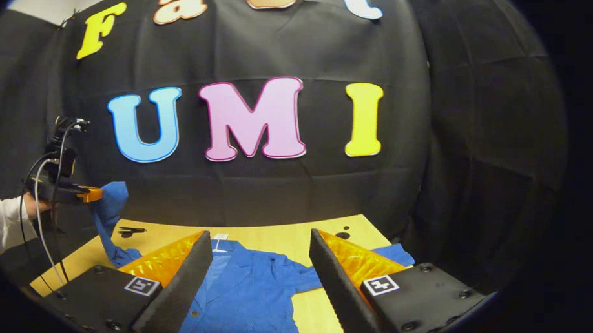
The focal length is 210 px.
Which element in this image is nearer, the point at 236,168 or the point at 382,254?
the point at 382,254

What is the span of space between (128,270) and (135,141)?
2.534 ft

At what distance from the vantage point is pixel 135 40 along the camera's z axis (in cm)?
47.5

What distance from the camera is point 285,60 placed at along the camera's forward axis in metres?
0.622

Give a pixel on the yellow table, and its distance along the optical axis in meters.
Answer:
(287, 236), 0.715 meters

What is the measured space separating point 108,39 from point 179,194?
0.888 meters

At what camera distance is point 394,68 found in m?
0.675

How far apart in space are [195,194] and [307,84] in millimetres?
627

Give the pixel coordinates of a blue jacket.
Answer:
[245,304]

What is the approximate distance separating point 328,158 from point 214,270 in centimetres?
56.8

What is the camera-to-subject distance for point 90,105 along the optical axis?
49.7cm

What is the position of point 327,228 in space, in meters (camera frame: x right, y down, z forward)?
(0.128, 0.270, 0.757)

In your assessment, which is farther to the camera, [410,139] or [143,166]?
[410,139]

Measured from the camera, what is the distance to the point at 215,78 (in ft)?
1.979

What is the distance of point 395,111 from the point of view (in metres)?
0.731

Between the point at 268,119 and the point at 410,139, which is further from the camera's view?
the point at 410,139

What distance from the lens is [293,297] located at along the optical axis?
1.359 feet

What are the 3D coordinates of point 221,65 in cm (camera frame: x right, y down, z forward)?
(-24.8, -39.8, 59.3)

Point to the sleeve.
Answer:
(107, 220)

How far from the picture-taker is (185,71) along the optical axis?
0.575 metres
